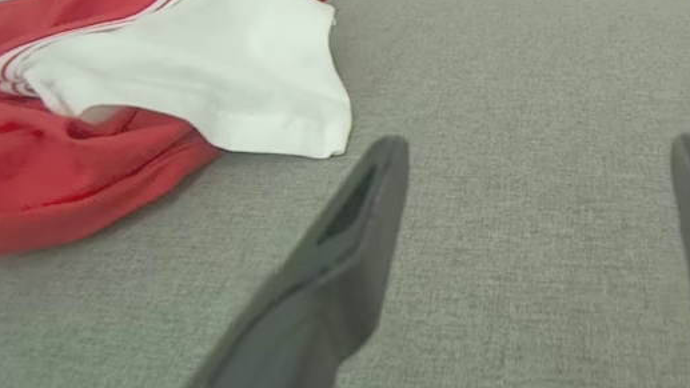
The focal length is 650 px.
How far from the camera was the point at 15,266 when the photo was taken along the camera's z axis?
28.1 cm

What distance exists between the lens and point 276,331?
0.08 m

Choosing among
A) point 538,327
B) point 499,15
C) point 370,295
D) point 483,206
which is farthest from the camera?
point 499,15

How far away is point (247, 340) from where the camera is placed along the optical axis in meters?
0.08

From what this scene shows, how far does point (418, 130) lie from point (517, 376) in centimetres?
13.1

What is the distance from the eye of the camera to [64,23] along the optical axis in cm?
33.0

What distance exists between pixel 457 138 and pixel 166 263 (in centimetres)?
12.5

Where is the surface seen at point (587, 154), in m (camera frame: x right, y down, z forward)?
(0.103, -0.017, 0.266)

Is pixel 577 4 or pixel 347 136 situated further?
pixel 577 4

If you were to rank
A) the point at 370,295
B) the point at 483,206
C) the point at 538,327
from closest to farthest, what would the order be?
1. the point at 370,295
2. the point at 538,327
3. the point at 483,206

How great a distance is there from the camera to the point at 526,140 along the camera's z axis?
0.919 feet

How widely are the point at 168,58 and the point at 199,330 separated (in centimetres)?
11.7

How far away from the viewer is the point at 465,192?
26.3 centimetres

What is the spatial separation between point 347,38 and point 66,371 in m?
0.22

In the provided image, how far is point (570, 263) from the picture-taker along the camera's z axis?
227 mm

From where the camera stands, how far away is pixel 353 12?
0.42 m

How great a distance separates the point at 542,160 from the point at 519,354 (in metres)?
0.09

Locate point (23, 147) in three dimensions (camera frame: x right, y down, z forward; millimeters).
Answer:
(-111, -18, 267)

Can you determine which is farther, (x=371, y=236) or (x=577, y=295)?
(x=577, y=295)

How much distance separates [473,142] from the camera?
0.940ft

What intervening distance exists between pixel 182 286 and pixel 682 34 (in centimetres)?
29.2

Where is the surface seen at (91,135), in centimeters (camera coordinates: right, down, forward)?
(-9.0, -2.3, 27.1)

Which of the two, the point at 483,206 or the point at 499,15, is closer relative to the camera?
the point at 483,206
